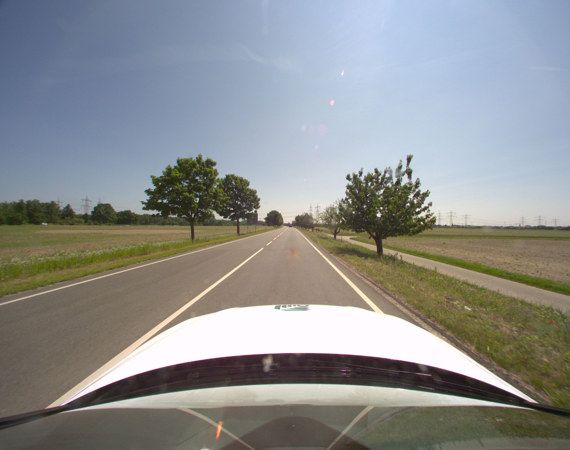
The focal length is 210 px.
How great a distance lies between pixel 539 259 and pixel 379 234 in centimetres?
1509

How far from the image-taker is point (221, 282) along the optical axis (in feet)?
19.0

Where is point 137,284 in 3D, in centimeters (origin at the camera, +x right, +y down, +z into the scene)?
(-394, 157, 555)

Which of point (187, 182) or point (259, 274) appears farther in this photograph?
point (187, 182)

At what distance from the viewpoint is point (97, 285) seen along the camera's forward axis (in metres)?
5.49

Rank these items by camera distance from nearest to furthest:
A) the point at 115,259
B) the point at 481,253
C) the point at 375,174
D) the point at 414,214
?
the point at 115,259 < the point at 414,214 < the point at 375,174 < the point at 481,253

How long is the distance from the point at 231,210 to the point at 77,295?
30675mm

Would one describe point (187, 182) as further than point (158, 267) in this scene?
Yes

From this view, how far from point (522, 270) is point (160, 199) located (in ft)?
97.3

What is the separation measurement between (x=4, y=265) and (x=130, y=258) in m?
3.99

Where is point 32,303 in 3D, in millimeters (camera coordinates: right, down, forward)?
(-5179, 1587, 4312)

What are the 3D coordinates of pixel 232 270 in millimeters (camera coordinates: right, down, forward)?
(-1935, 1564, 7288)

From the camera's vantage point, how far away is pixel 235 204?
115 ft

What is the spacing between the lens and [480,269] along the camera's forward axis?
12746 millimetres

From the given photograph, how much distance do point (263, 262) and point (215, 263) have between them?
1922 millimetres

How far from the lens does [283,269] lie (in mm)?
7383

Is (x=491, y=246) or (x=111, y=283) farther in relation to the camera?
(x=491, y=246)

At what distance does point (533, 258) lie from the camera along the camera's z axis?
17.2 metres

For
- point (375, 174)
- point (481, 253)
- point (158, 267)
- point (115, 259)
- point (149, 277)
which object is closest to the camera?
point (149, 277)

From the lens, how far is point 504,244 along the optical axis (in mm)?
31564

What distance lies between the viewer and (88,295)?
4778mm

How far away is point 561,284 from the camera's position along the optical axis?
9.10 m

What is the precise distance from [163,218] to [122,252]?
11533 mm
